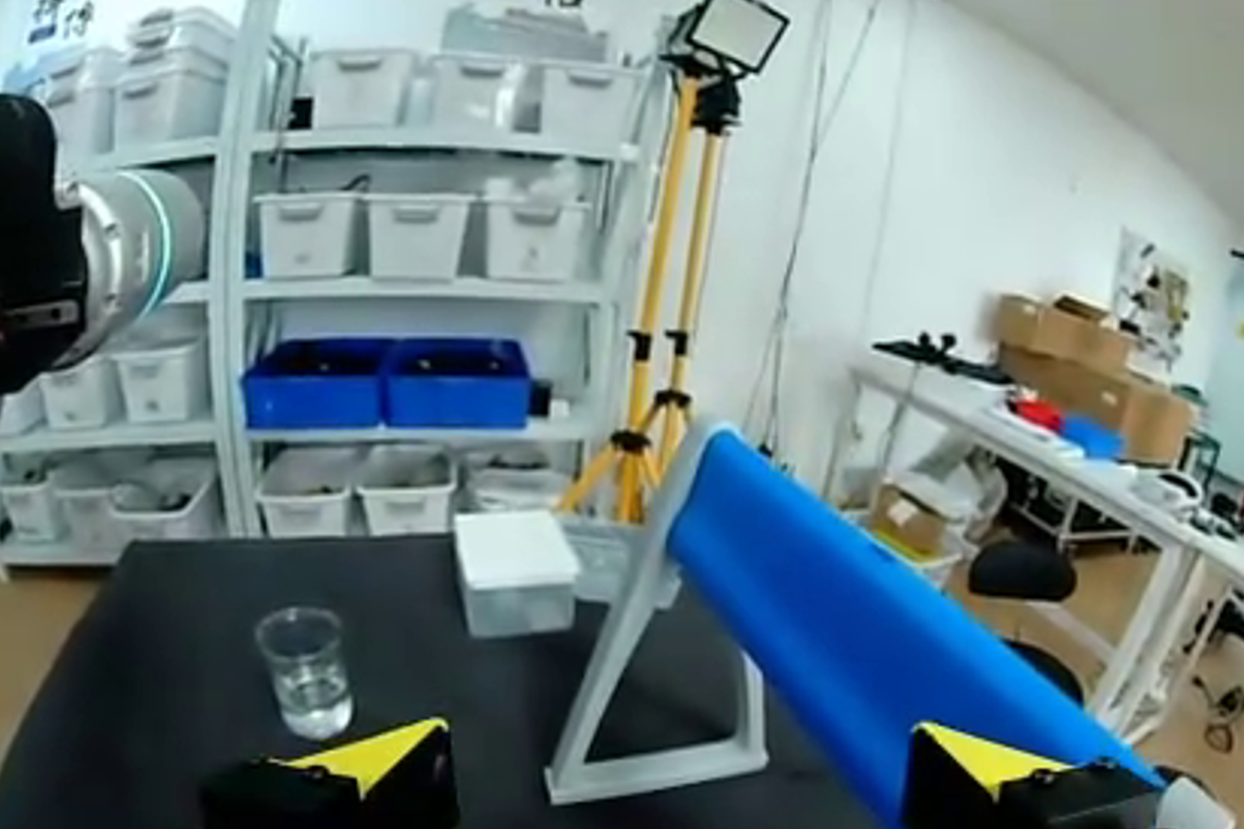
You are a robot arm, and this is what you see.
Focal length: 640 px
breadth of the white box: 11.2 cm
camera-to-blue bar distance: 23.5 cm
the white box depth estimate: 56.9 cm
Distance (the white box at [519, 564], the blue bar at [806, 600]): 38.8 cm
